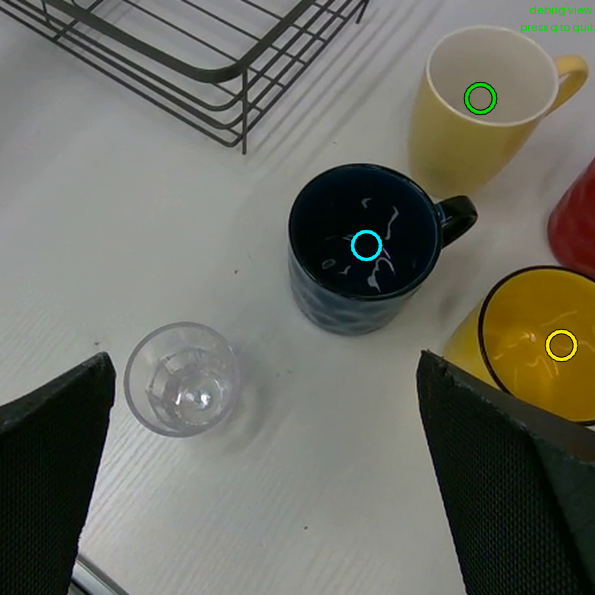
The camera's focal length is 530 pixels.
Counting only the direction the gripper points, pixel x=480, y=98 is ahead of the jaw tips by 0.25 m.
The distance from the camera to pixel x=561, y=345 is 0.33 m.
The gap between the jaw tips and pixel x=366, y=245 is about 0.23 m.
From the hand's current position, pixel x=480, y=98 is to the right.
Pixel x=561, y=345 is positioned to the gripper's right.
